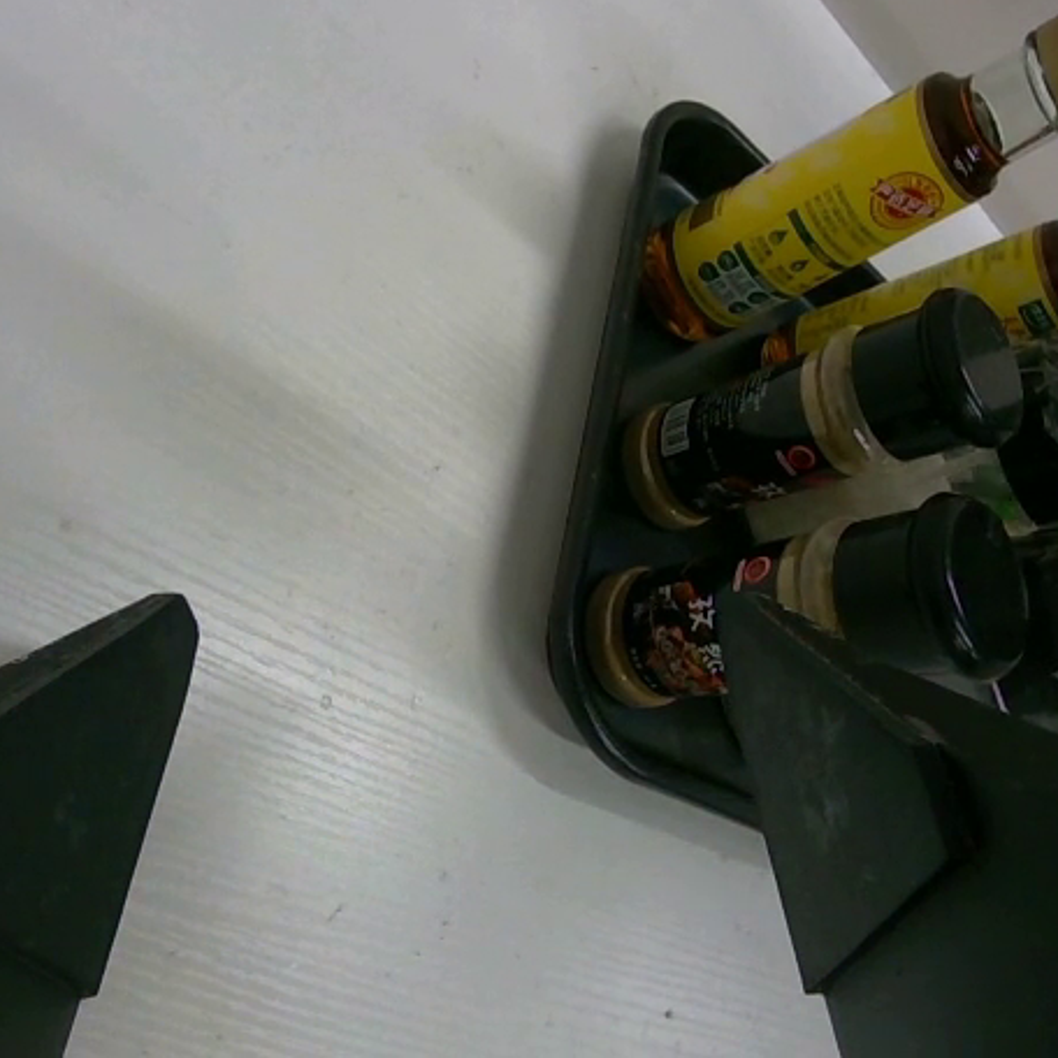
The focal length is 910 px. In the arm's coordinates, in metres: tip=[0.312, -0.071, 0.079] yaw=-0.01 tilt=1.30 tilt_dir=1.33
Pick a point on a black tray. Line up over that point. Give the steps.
Black tray: pixel (692, 140)
Spot straight below the gripper: (266, 669)
Offset right in the image ≈ 0.135 m
Offset up in the image ≈ 0.200 m
Image right, in the arm's axes = (cos(yaw), sin(yaw)) = (cos(-0.01), sin(-0.01)) = (1.000, -0.010)
Image up, in the arm's axes = (-sin(yaw), cos(yaw)) = (0.010, 1.000)
Move = offset right · image right + offset up · image up = 0.135 · (1.000, -0.010) + 0.200 · (0.010, 1.000) = (0.137, 0.199) m
New position = tip + move = (0.312, -0.071) + (0.137, 0.199) = (0.449, 0.128) m
Distance to move = √(0.137² + 0.199²) = 0.242 m
Lined up before moving (within 0.02 m)? 0.242 ≥ 0.02, so no
